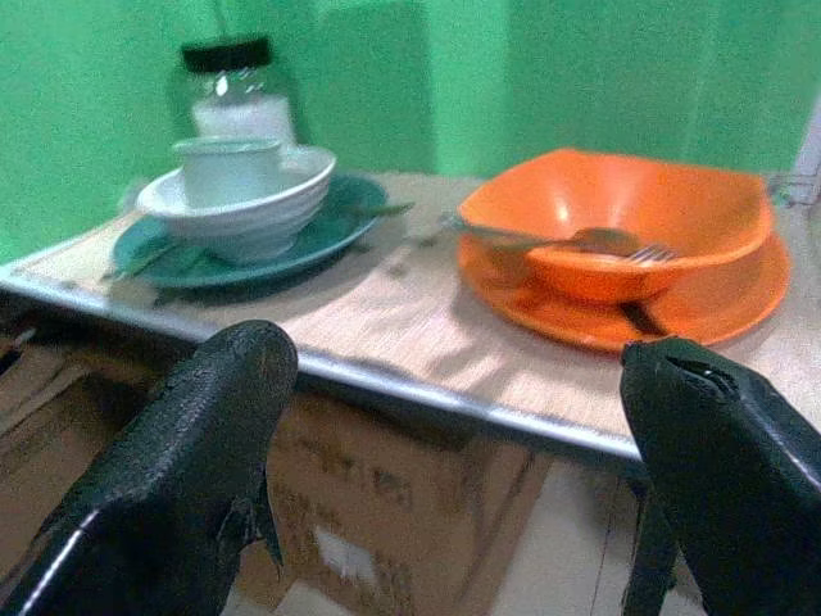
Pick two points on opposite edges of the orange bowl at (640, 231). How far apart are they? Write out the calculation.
Physical size ≈ 17.9 cm
Edge pixels: (459, 210), (760, 245)
Size in pixels = √((760 − 459)² + (245 − 210)²) = 303 px
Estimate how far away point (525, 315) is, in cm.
32.2
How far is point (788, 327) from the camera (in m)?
0.307
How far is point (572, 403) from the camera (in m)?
0.271
